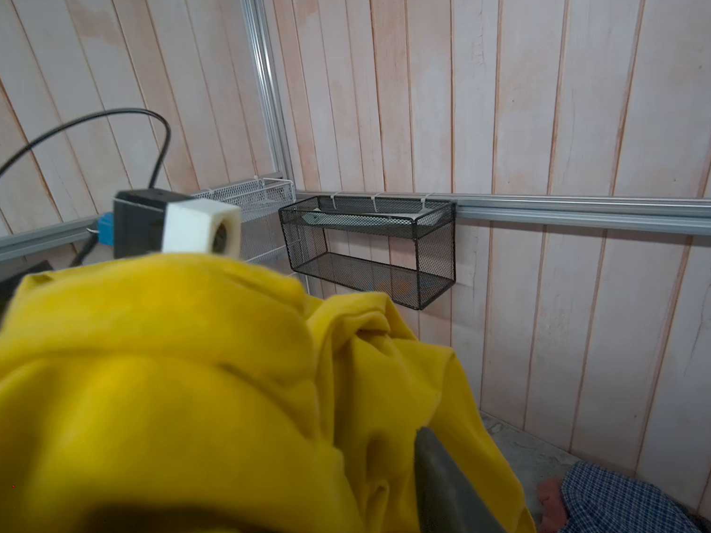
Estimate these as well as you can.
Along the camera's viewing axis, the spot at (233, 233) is 16.5 centimeters out.
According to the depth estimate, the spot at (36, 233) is 48.0 centimeters from the camera.
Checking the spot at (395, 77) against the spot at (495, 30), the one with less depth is the spot at (495, 30).
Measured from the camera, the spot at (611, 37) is 36.9 centimeters away.
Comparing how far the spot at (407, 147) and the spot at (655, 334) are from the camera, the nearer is the spot at (655, 334).
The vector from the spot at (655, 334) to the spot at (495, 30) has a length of 42.6 centimeters.
